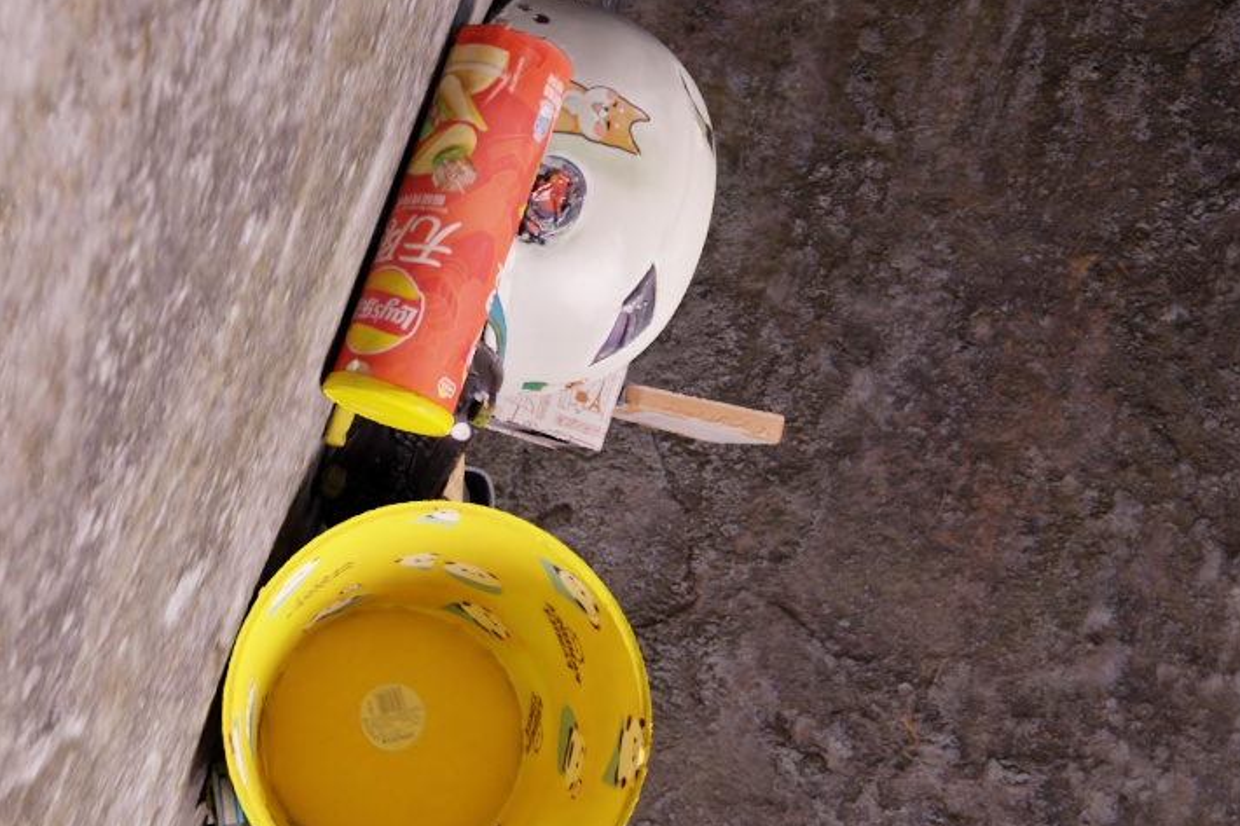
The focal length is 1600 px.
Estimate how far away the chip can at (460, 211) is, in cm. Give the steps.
Opposite edges: (481, 24), (342, 444)
True span across the view: about 23.5 cm
Span in the image = sqrt((481 - 342)^2 + (444 - 24)^2) = 442 px
Depth = focal length * true span / span in the image = 1600 * 23.5 / 442 = 85.1 cm
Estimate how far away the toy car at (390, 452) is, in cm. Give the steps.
Opposite edges: (312, 494), (501, 384)
True span across the view: about 12.8 cm
Span in the image = sqrt((501 - 312)^2 + (494 - 384)^2) = 219 px
Depth = focal length * true span / span in the image = 1600 * 12.8 / 219 = 93.5 cm
